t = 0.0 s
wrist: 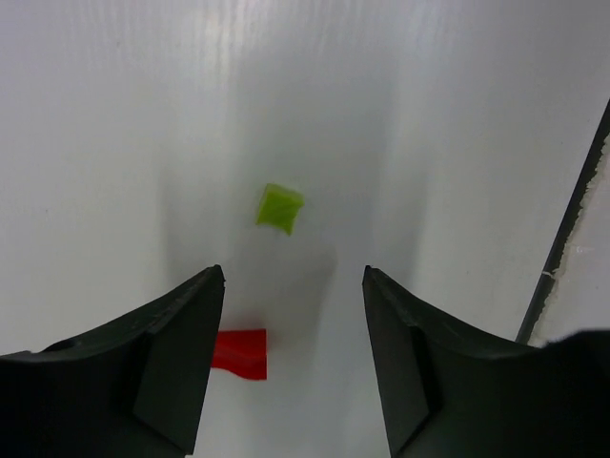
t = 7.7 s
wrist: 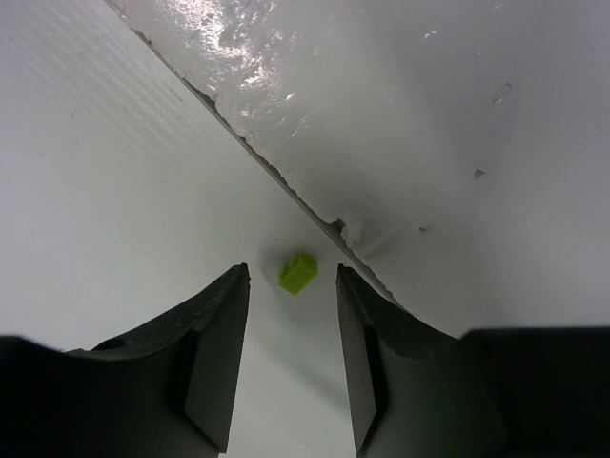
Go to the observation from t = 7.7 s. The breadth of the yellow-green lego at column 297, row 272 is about 0.014m.
